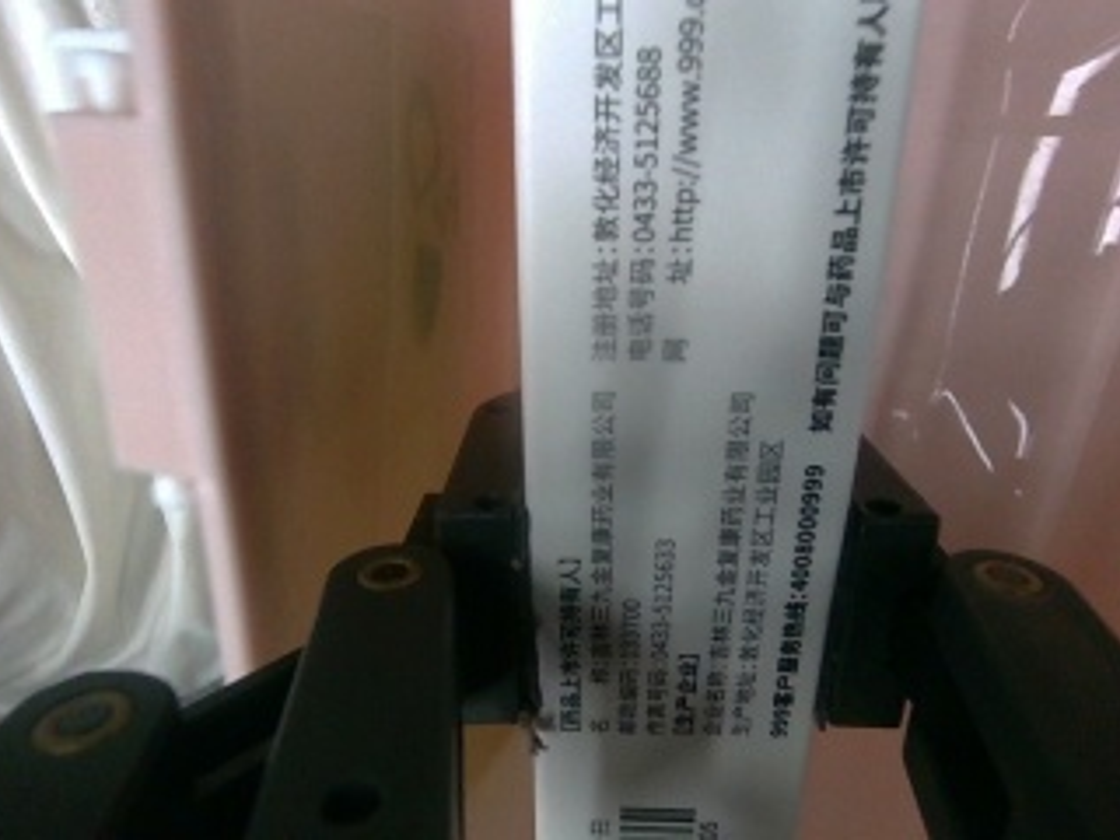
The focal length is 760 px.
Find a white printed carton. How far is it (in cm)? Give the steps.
Pixel: (694, 351)
Edge pixels: (523, 420), (862, 420)
Apparent span = 862 - 523 = 339 px
Real span ≈ 3.1 cm
Distance from the camera = focal length · real span / apparent span = 760 · 3.1 / 339 = 6.9 cm
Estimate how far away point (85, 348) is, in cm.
21.8
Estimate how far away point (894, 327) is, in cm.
18.3
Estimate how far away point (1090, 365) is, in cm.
18.1
